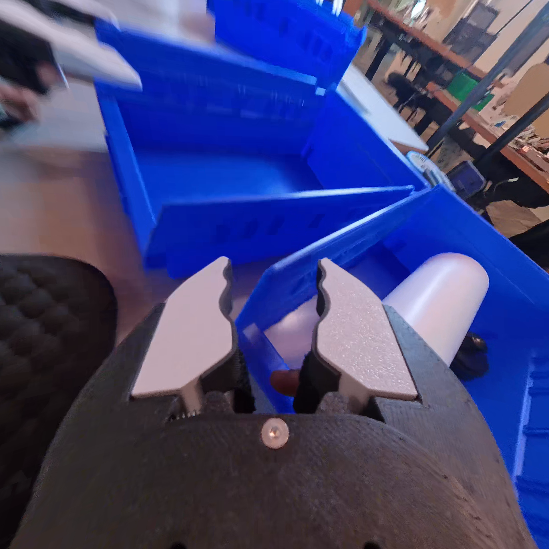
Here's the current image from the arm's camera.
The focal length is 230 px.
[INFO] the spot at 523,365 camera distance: 23.6 centimeters
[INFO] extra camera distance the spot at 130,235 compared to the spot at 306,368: 9.3 centimeters
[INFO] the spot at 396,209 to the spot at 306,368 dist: 16.6 centimeters
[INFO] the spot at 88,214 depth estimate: 21.2 centimeters
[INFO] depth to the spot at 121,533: 3.8 centimeters
